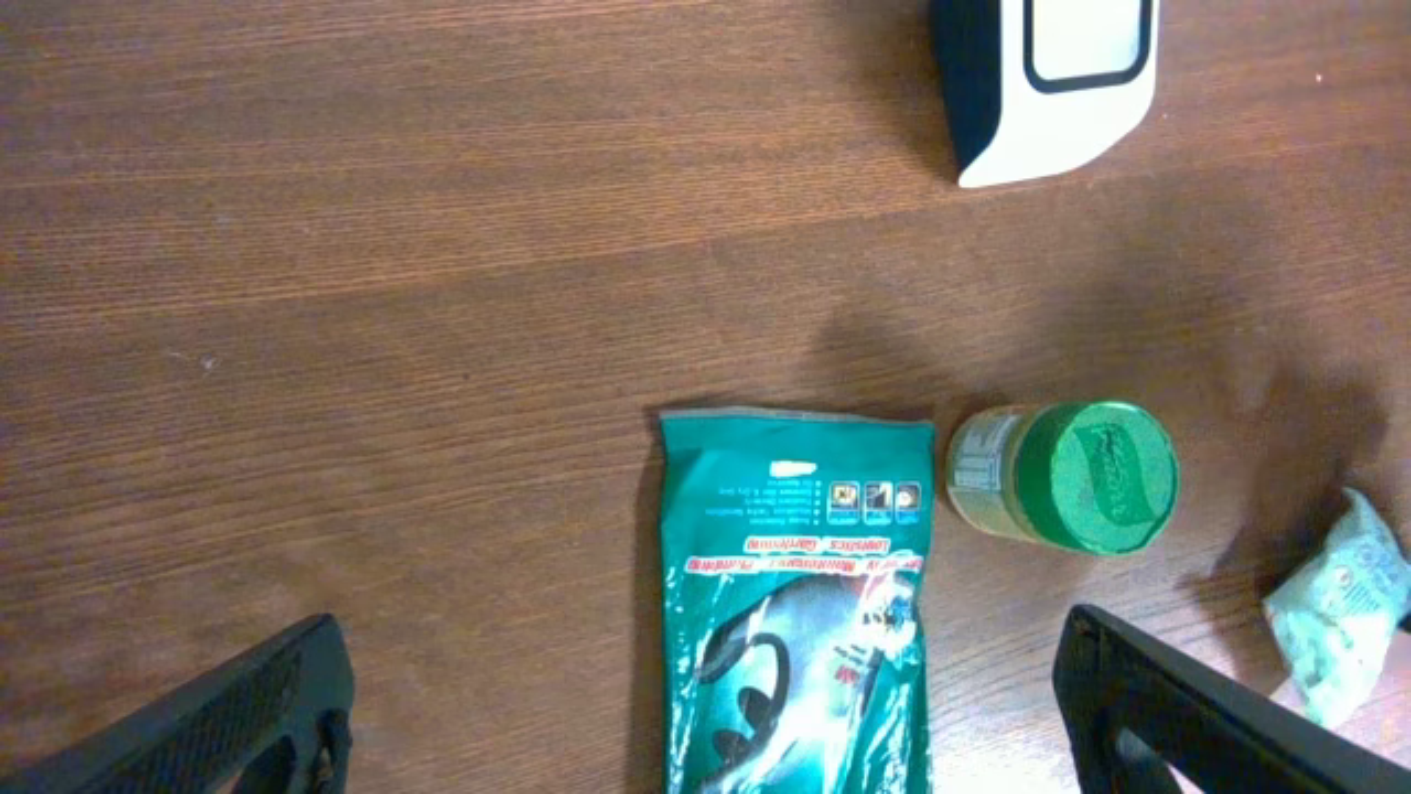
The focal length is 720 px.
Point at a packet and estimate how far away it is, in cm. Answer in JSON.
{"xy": [796, 488], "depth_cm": 34.0}
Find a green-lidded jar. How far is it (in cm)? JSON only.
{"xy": [1061, 470], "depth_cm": 30.0}
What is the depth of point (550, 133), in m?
0.343
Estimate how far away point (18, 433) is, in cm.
28.5
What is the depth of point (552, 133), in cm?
34.3
